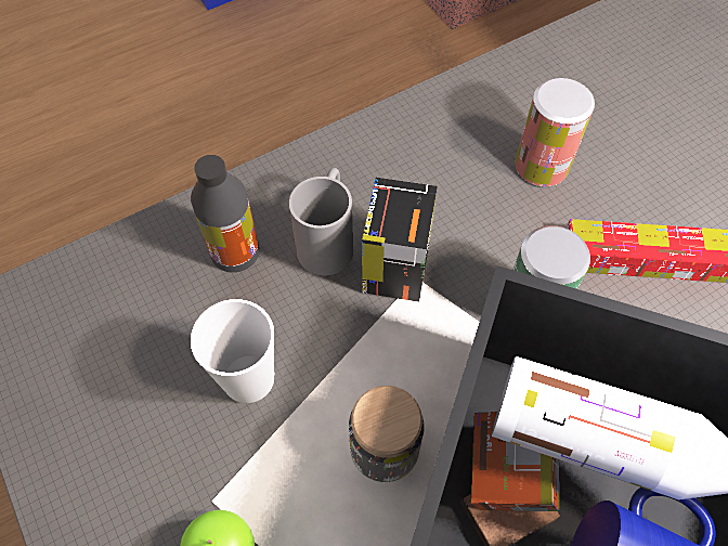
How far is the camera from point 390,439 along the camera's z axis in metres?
0.639

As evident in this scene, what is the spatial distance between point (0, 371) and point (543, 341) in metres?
0.567

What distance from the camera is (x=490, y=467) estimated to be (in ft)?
2.187

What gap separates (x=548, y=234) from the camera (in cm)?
71.4

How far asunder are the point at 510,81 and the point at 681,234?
31.1 cm

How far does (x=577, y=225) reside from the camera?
0.816 meters

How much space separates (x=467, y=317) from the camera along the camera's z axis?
2.635ft

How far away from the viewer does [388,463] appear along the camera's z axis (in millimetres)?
649

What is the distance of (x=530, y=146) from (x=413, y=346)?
0.885 ft

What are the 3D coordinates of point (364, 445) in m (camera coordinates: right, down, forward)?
(0.000, 0.151, 0.638)

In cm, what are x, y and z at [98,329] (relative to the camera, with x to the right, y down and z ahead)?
(-29.3, 6.3, 79.9)

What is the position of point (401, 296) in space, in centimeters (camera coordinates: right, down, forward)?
(4.1, 2.6, 80.8)

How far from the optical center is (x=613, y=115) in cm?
94.7

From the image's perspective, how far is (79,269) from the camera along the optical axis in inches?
32.94

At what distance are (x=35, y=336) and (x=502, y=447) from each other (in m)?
0.511

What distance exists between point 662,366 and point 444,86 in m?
0.482

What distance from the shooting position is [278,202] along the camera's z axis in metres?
0.882
